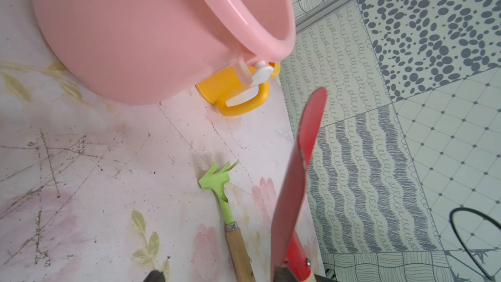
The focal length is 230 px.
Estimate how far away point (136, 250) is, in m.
0.239
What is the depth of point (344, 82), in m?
0.707
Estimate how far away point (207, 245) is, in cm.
31.6
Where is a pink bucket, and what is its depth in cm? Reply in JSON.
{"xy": [146, 19], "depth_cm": 15.6}
